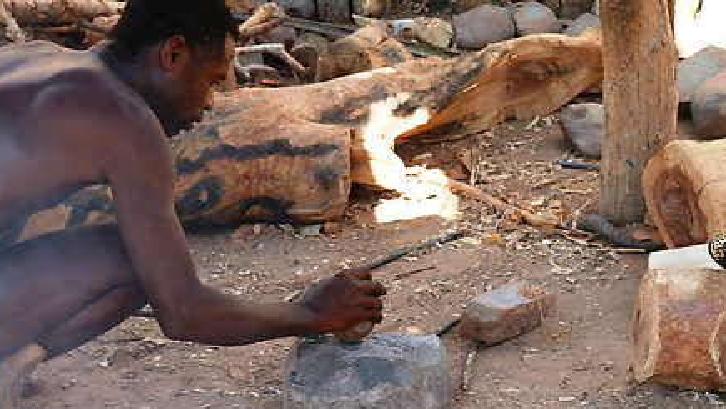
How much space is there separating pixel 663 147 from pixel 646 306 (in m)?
1.17

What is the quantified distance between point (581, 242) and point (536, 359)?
1.02 m

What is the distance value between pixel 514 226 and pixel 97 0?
3155 mm

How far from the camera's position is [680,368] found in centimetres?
294

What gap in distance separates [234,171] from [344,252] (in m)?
0.63

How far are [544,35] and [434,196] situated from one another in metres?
1.41

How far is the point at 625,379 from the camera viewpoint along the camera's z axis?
316 cm

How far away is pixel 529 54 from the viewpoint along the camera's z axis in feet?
18.8

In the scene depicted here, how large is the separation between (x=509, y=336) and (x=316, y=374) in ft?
2.98

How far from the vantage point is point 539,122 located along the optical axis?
591 cm

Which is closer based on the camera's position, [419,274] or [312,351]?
[312,351]

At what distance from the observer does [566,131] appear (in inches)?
219

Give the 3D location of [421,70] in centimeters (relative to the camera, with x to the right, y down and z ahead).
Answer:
(32, -73, 541)

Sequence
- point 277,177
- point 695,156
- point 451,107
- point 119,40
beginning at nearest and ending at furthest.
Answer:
point 119,40
point 695,156
point 277,177
point 451,107

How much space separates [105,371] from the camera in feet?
11.1

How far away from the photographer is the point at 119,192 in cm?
247

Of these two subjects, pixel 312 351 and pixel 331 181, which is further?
pixel 331 181

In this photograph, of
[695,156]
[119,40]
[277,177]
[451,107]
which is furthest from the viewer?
[451,107]

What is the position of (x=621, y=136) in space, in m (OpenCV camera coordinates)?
(1.11, -0.29, 4.28)

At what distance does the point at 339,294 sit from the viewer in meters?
2.77

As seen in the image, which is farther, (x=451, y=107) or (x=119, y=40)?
(x=451, y=107)

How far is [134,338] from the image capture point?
366cm

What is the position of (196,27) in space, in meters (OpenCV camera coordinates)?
(-0.44, -0.47, 2.59)
